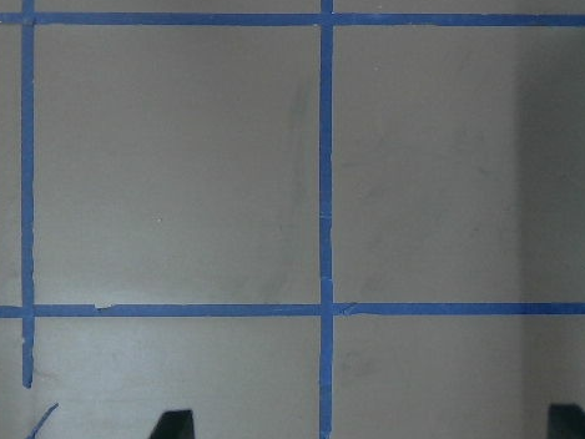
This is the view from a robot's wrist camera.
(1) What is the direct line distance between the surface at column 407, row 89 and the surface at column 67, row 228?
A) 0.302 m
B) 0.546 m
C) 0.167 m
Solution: A) 0.302 m
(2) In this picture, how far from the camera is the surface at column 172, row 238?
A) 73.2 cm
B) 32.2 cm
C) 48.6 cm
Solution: C) 48.6 cm
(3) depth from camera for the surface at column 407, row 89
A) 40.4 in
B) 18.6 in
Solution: B) 18.6 in
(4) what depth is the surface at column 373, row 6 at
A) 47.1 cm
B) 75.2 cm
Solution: A) 47.1 cm
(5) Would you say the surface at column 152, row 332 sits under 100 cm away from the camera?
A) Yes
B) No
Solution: A) Yes
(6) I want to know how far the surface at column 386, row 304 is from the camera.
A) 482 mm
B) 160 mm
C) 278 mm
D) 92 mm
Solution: A) 482 mm
